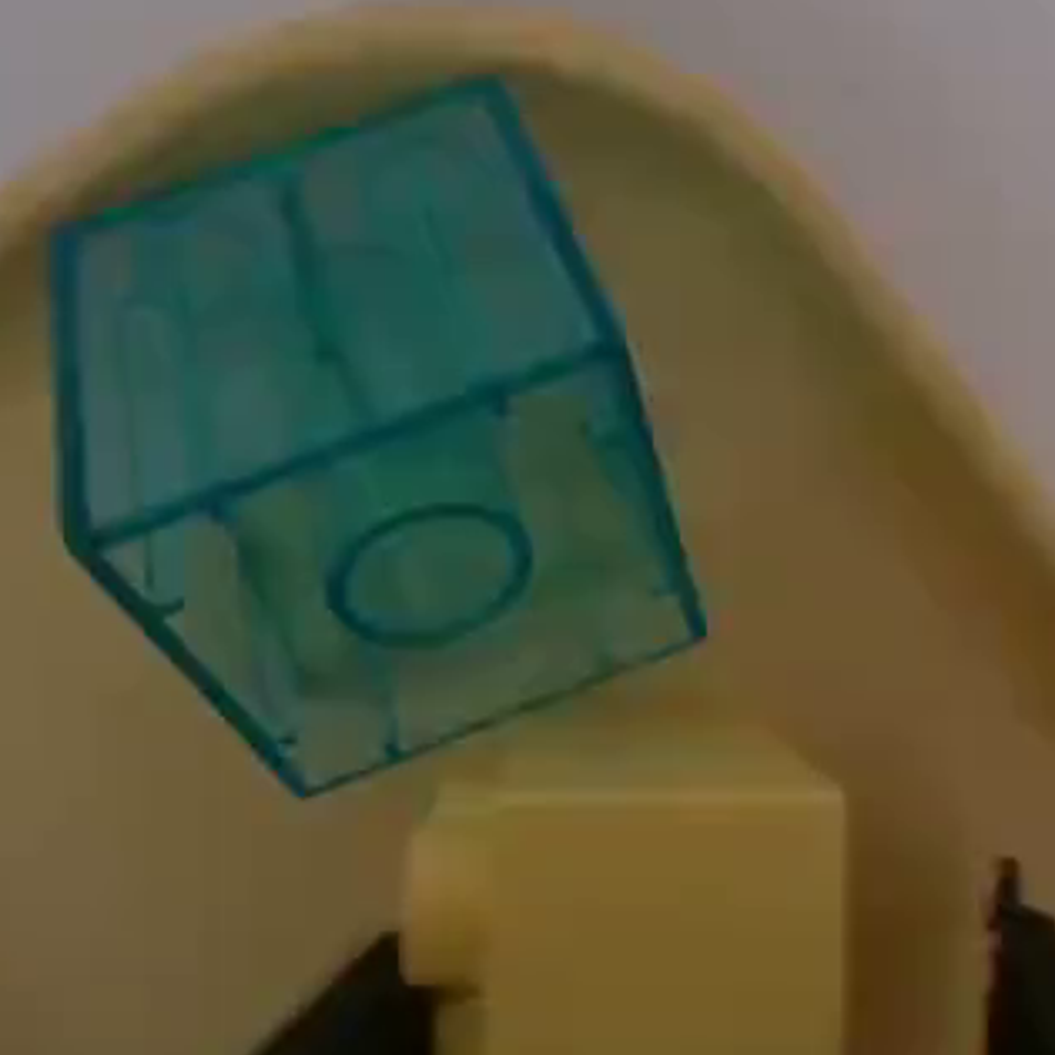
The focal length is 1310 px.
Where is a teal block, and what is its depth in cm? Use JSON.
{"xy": [333, 390], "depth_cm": 7.6}
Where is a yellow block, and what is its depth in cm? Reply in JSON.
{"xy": [661, 1043], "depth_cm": 7.1}
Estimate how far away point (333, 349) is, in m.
0.078
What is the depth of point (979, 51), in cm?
10.9
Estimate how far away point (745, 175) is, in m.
0.097
